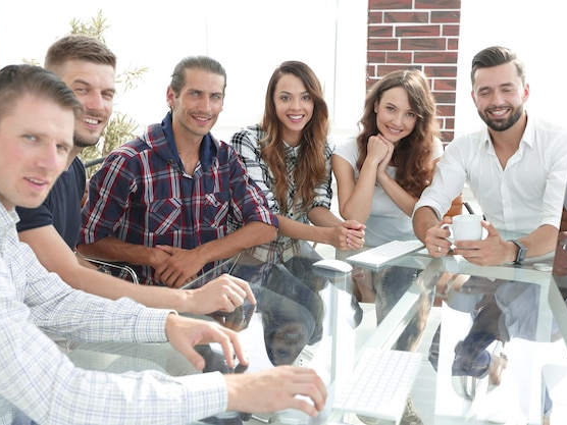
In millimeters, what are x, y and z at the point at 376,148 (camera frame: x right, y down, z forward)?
(400, -275, 2844)

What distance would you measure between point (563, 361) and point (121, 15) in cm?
523

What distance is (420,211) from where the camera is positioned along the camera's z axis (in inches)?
101

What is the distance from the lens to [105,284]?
1.74 meters

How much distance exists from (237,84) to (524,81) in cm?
341

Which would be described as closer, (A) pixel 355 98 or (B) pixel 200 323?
(B) pixel 200 323

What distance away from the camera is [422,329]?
160cm

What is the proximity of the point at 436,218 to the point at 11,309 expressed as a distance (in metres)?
1.79

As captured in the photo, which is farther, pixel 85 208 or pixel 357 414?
pixel 85 208

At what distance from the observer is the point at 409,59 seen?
4.41 meters

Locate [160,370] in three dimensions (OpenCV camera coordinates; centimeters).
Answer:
(-25, 32, 137)

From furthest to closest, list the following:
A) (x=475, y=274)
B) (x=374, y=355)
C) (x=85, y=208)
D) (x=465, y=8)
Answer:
(x=465, y=8)
(x=85, y=208)
(x=475, y=274)
(x=374, y=355)

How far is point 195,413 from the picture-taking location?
3.61 ft

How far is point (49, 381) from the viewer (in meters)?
1.07

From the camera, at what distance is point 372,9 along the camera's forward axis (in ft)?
14.4

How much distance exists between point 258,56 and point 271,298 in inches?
164

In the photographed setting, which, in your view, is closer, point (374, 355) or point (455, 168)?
point (374, 355)

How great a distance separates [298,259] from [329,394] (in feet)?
3.09

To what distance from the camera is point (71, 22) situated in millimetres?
4420

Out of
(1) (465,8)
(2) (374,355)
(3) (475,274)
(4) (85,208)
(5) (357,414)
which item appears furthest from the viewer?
(1) (465,8)

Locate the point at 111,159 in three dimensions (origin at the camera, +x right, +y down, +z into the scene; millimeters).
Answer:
(-621, -192, 2412)

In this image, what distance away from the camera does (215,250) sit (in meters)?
2.32

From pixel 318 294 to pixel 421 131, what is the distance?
50.2 inches
